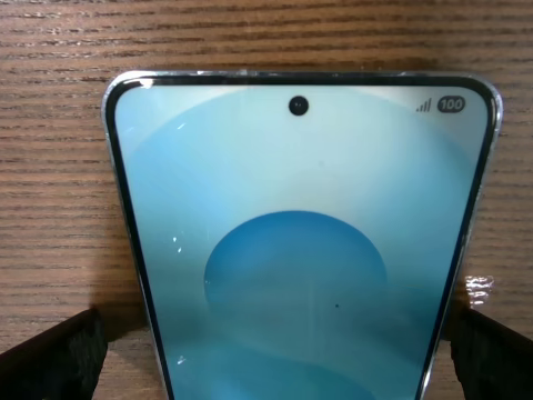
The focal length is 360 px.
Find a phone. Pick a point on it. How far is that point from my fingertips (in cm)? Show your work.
Where the fingertips would meet: at (279, 328), depth ≈ 9.5 cm
Phone: at (300, 176), depth ≈ 7.0 cm
Forward = object depth - fingertip depth = 7.0 - 9.5 = -2.5 cm
Right of the fingertips ≈ 0.4 cm
Down from the fingertips ≈ -3.9 cm
Straight-line distance = √(forward² + right² + down²) = √((-2.5)² + 0.4² + (-3.9)²) = 4.6 cm
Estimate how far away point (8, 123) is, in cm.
7.3
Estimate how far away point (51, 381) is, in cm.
7.4
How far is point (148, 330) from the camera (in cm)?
9.8
